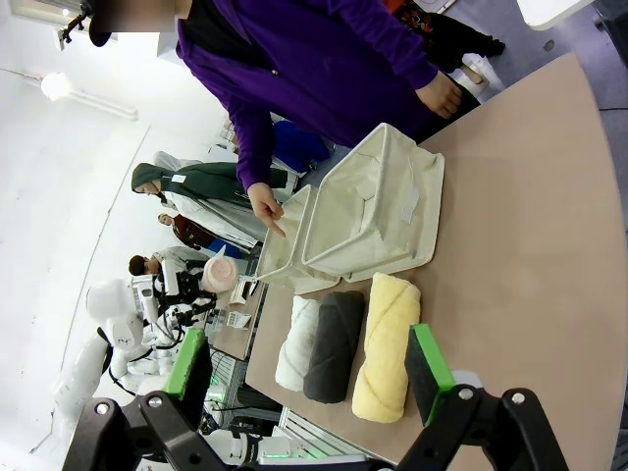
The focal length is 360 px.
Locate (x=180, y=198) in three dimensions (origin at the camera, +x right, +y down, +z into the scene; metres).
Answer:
(-0.870, -0.289, 2.176)

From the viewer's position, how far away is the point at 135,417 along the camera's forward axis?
89 mm

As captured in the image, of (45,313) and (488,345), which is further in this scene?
(45,313)

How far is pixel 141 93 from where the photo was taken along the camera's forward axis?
4.289 metres

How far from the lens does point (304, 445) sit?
947 mm

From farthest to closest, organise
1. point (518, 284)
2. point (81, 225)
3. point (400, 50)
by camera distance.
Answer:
point (81, 225) → point (400, 50) → point (518, 284)

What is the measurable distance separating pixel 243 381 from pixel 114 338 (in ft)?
4.778

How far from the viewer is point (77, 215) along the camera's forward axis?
184.06 inches

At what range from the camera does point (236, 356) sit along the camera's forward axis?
211.7cm

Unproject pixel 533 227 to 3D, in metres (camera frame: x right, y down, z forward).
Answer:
(0.277, -0.021, 0.394)

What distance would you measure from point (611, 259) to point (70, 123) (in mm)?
6527

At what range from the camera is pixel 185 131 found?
5.007m

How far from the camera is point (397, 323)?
498 millimetres

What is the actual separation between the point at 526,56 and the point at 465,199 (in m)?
1.468

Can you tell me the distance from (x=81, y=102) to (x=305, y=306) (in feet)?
20.139

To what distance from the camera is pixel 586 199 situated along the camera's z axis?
32.8 cm

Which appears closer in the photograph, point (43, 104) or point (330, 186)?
point (330, 186)

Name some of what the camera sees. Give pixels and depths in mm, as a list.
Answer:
- yellow towel (388, 343): 492 mm
